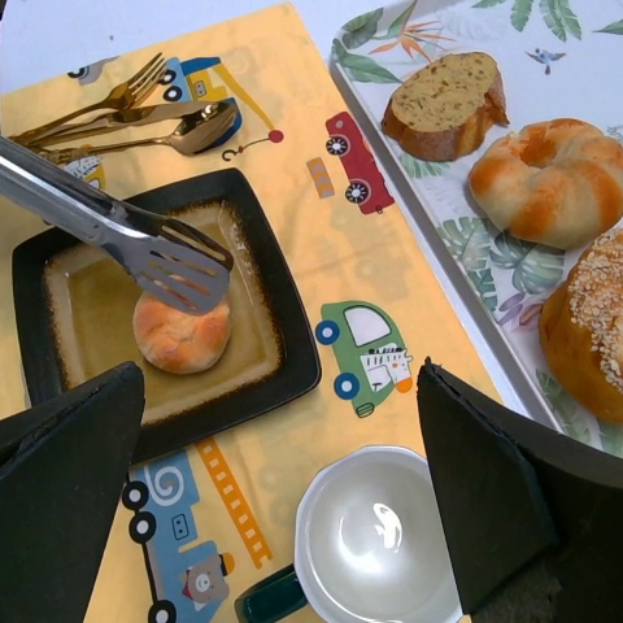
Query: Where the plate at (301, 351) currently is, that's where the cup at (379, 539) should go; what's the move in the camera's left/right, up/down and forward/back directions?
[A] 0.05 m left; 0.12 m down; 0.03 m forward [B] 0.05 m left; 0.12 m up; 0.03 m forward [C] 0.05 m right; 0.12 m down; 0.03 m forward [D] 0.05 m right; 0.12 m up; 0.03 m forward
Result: [B]
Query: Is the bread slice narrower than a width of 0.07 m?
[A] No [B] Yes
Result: [A]
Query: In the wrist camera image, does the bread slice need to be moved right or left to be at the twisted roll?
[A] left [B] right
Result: [B]
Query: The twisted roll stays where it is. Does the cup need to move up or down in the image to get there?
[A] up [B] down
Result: [A]
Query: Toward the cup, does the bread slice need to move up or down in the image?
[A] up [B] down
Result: [B]
